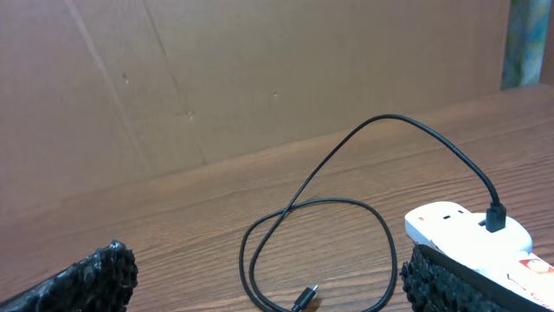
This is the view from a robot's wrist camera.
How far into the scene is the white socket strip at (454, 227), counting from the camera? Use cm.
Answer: 28.3cm
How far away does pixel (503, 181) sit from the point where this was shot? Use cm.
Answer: 36.2cm
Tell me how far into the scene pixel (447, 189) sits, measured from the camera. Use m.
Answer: 0.376m
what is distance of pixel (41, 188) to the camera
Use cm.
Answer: 67.9cm
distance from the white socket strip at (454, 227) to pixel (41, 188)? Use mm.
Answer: 850mm
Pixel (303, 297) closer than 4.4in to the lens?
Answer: no
